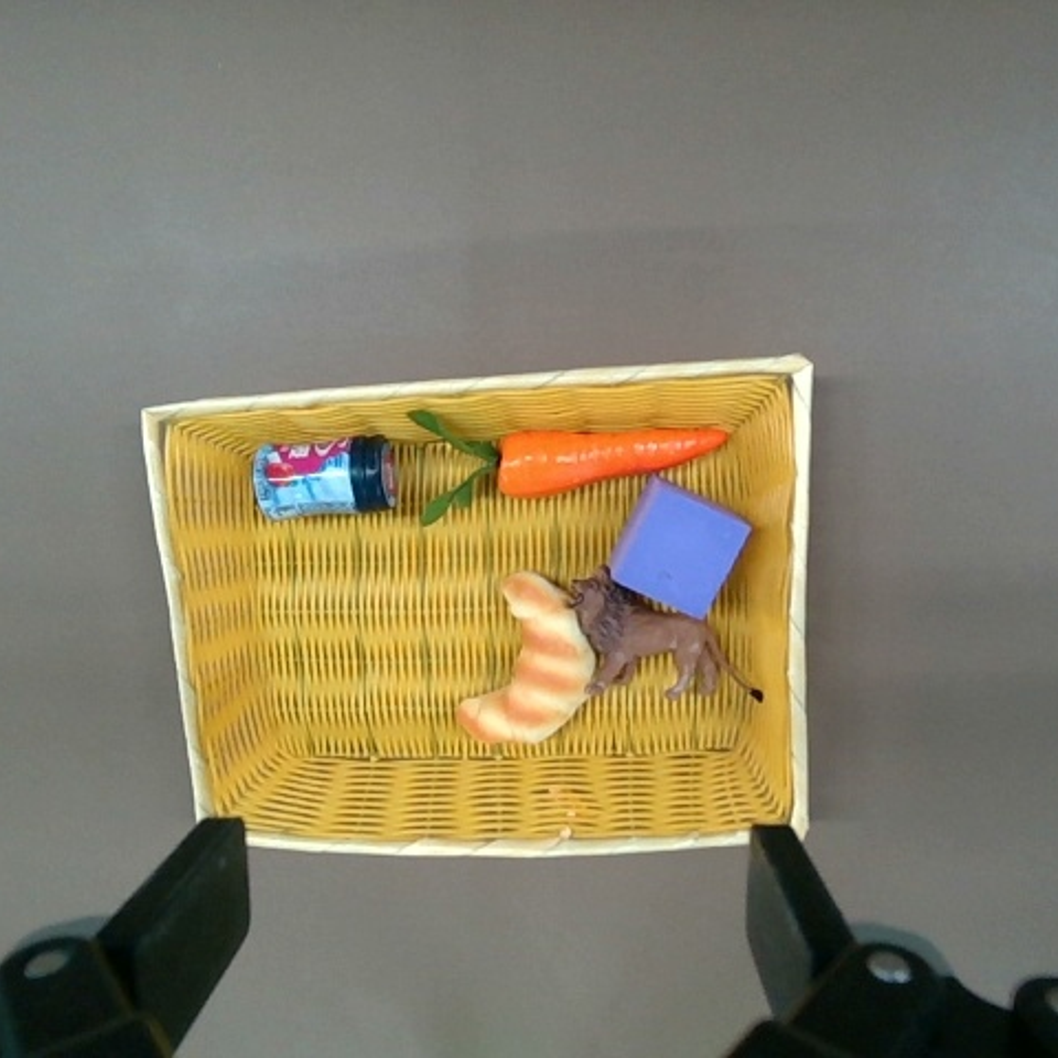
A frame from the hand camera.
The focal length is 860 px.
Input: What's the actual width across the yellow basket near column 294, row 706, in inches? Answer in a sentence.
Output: The width across the yellow basket near column 294, row 706 works out to 15.0 inches.
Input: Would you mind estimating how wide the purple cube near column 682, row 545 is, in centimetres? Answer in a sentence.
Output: To grasp the purple cube near column 682, row 545, the gripper must open about 6.8 centimetres.
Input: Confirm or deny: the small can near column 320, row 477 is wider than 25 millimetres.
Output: yes
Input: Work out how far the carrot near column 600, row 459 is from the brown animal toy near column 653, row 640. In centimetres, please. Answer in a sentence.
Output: The segment joining the carrot near column 600, row 459 and the brown animal toy near column 653, row 640 has a length of 11.7 centimetres.
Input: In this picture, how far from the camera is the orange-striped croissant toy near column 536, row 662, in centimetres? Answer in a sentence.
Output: The distance from the camera to the orange-striped croissant toy near column 536, row 662 is 54.4 centimetres.
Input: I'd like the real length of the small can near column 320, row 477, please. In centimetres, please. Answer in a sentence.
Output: Judging from the image, the small can near column 320, row 477 is about 8.6 centimetres long.
